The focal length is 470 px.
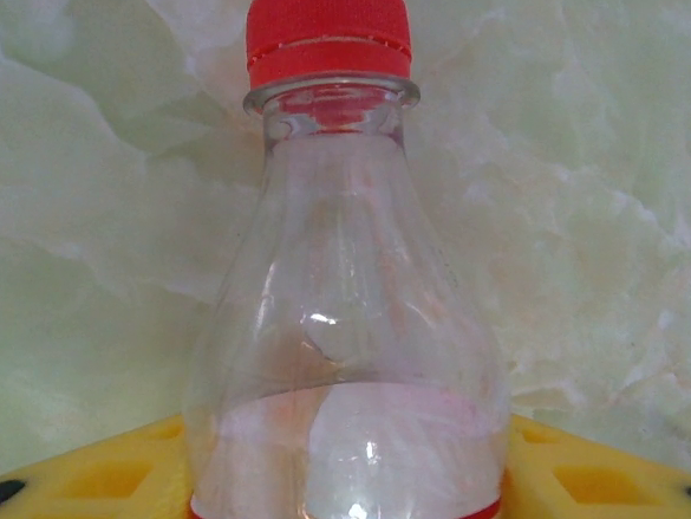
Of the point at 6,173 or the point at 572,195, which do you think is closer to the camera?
the point at 6,173

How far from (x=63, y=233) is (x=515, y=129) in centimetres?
12.3

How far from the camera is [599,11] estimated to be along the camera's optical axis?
0.479 ft

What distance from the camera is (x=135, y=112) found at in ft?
0.347

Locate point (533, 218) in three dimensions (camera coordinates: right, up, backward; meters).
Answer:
(0.057, 0.013, -0.141)

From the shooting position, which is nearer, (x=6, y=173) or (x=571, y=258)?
(x=6, y=173)

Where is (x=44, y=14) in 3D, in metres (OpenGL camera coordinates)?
(-0.065, 0.053, -0.100)

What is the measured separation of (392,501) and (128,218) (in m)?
0.084

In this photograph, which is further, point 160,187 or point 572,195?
point 572,195

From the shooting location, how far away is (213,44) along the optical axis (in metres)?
0.111

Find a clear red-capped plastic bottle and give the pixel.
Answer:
(345, 335)

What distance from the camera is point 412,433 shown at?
0.062 meters

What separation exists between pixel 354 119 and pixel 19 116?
0.074 metres

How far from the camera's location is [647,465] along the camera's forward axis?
69mm

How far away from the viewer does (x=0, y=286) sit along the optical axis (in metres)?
0.099

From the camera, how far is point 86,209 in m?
0.104

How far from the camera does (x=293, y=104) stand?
0.266ft

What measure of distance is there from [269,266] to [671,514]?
0.064 metres
